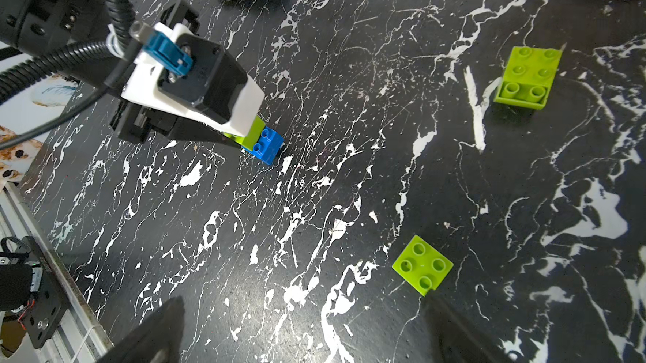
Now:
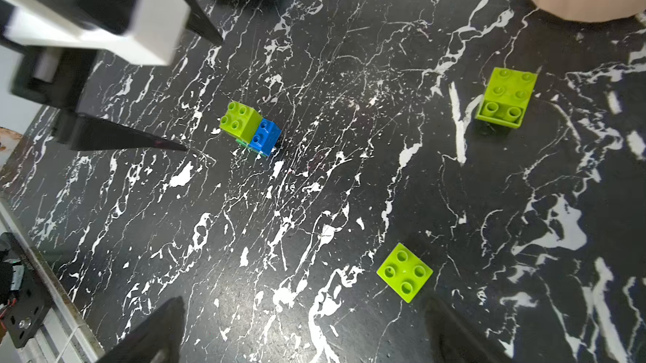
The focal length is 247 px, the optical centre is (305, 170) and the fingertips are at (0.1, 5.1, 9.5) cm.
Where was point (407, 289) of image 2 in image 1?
[425, 284]
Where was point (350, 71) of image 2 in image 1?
[359, 62]
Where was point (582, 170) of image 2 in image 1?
[619, 151]
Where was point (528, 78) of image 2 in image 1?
[552, 55]
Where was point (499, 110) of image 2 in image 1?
[520, 91]
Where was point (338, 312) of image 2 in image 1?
[352, 310]
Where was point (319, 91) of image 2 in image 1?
[327, 84]
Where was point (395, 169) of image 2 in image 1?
[409, 159]
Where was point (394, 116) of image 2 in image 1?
[406, 105]
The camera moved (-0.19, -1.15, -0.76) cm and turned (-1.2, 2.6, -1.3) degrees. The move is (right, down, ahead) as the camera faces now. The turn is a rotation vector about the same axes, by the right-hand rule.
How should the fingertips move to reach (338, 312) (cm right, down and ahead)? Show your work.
Match in image 1: (352, 310)
Lens distortion: small
Without the rotation = (352, 310) rotated by (1.2, -2.6, 1.3) degrees = (337, 303)
Shift in y = 303 - 312 = -9 px, too small to triangulate
Depth ~ 22.9 cm
Right of the camera ~ 3.0 cm
Down from the camera ~ 12.4 cm
From the fingertips = (right, down, depth) - fingertips = (3.0, 12.4, 22.9) - (0.1, 5.1, 9.5) = (2.9, 7.3, 13.4) cm
Would closing now pinch that exact spot? no
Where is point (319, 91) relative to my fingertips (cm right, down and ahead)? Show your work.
Match in image 1: (327, 84)
Lens distortion: small
Without the rotation = (327, 84) rotated by (1.2, -2.6, 1.3) degrees = (318, 79)
Shift in y = 79 - 91 = -12 px
Pixels from centre = 79 - 170 = -91 px
Depth = (focal length * move down - pixels from centre * move ahead) / shift = (247 * (-1.15) - (-91) * (-0.76)) / (-12) = (-284.05 - 69.16) / (-12) = -353.21 / (-12) = 29.4 cm
Right of the camera ~ 1.6 cm
Down from the camera ~ -8.7 cm
From the fingertips = (right, down, depth) - fingertips = (1.6, -8.7, 29.4) - (0.1, 5.1, 9.5) = (1.5, -13.8, 19.9) cm
Would closing now pinch that exact spot? no
